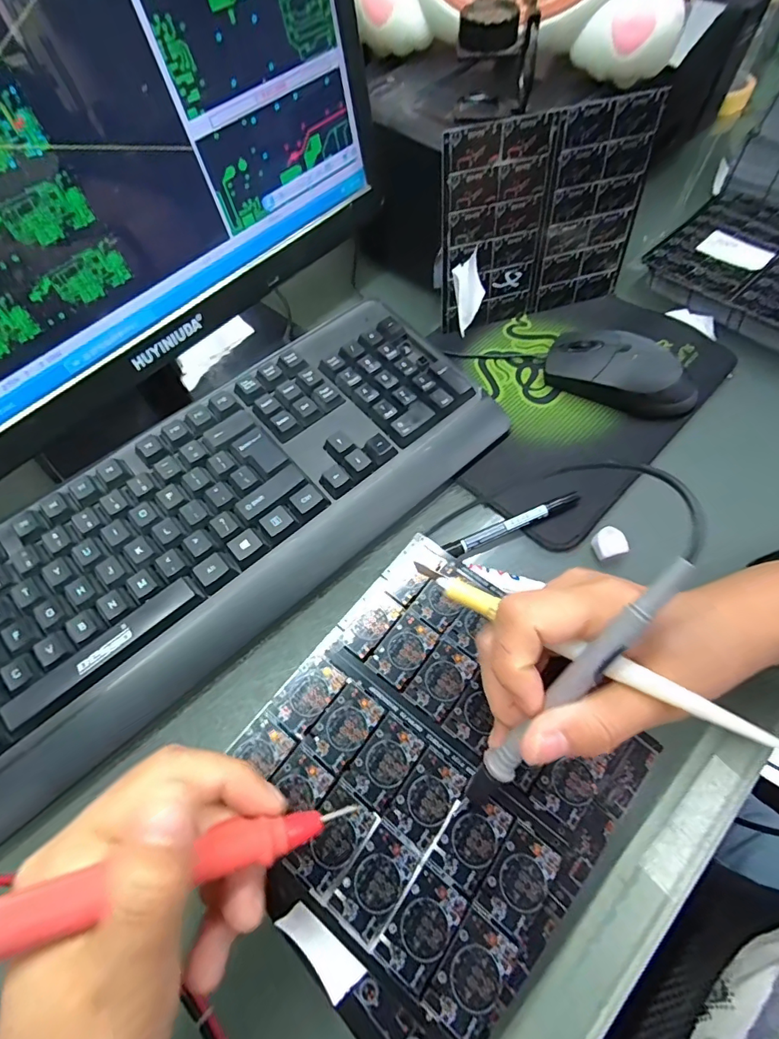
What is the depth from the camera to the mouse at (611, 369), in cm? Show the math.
Opposite edges: (551, 346), (697, 398)
Actual size parallel to the image plane ≈ 12.1 cm
Apparent size = √((697 − 551)² + (398 − 346)²) = 155 px
Focal length ≈ 470 px
Depth = focal length × actual size ÷ apparent size = 470 × 12.1 ÷ 155 = 36.7 cm
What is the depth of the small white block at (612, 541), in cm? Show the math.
Opposite edges: (592, 550), (625, 536)
Actual size parallel to the image plane ≈ 2.4 cm
Apparent size = √((625 − 592)² + (550 − 536)²) = 36 px
Depth = focal length × actual size ÷ apparent size = 470 × 2.4 ÷ 36 = 31.3 cm
